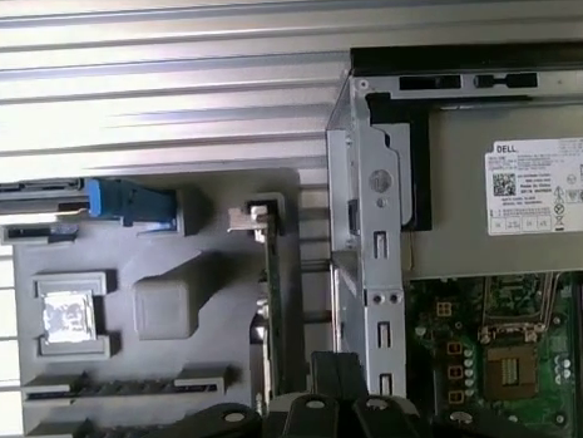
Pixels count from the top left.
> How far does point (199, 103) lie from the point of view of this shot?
About 37.8 centimeters.
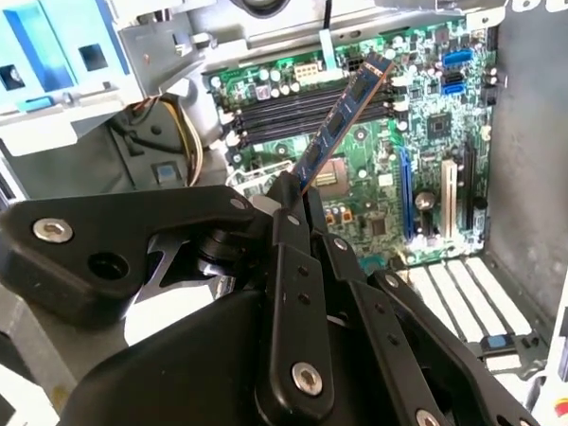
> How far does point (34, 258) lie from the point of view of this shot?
About 6.2 centimeters.
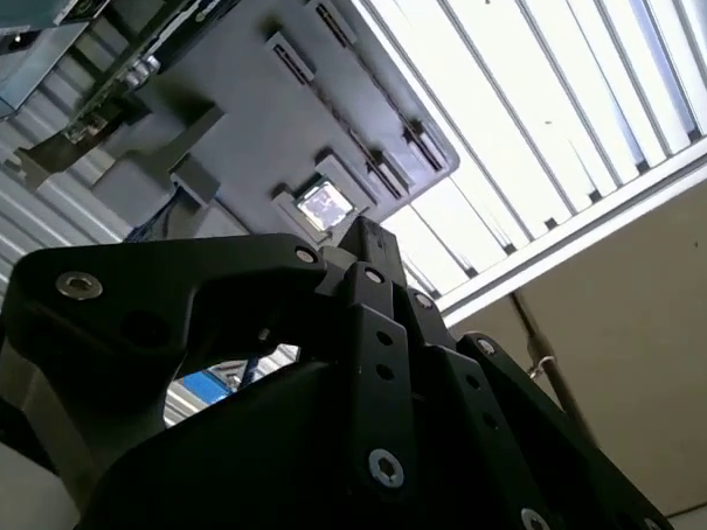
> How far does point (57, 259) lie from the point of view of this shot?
About 7.3 centimeters.
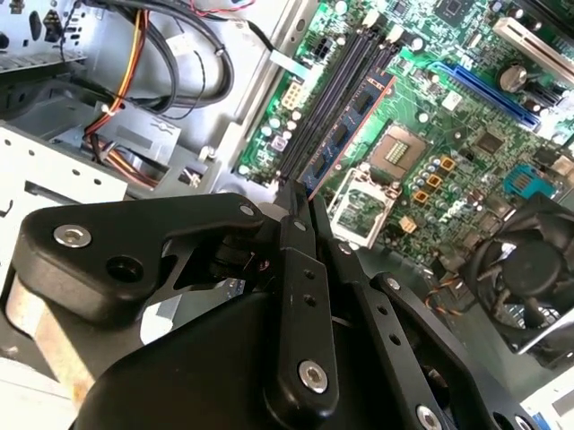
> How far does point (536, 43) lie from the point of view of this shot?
About 25.8 centimeters.
